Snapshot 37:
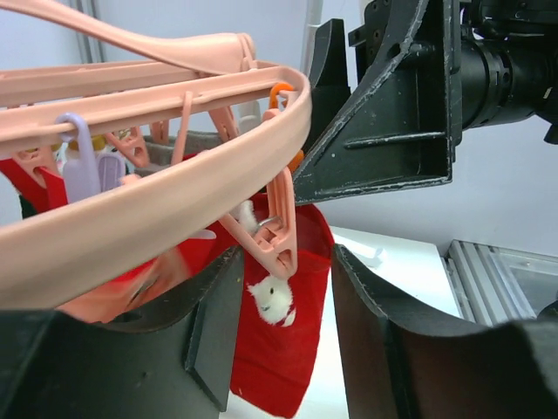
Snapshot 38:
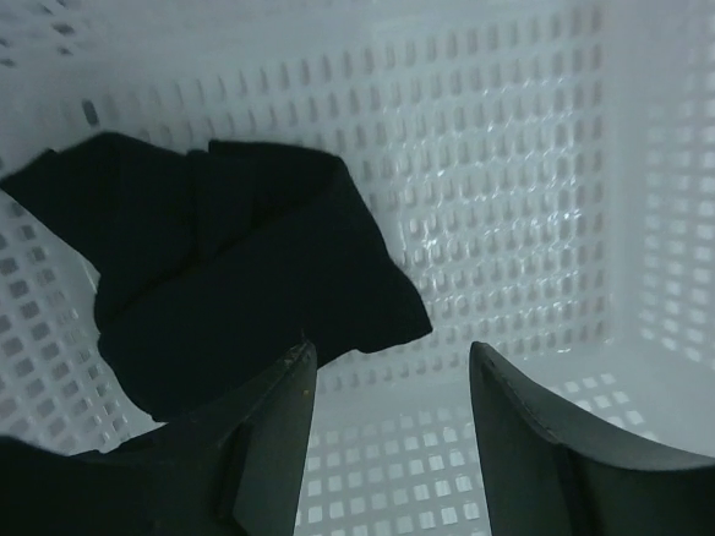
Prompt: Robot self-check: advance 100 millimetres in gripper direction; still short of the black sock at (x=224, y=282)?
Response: nope

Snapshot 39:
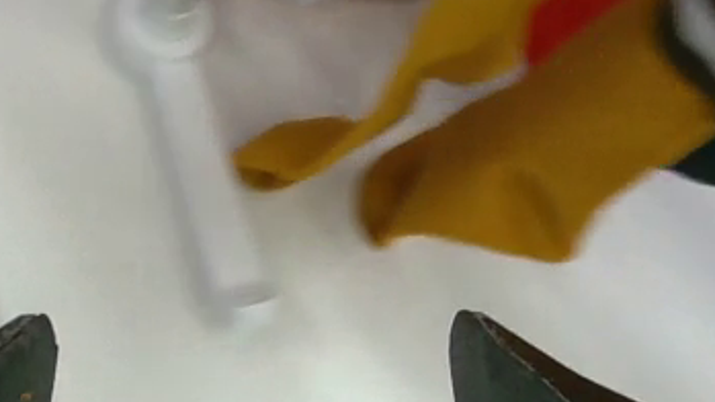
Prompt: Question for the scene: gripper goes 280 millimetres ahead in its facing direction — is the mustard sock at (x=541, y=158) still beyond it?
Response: nope

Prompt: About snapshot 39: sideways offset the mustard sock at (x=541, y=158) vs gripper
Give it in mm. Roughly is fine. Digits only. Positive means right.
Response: +116

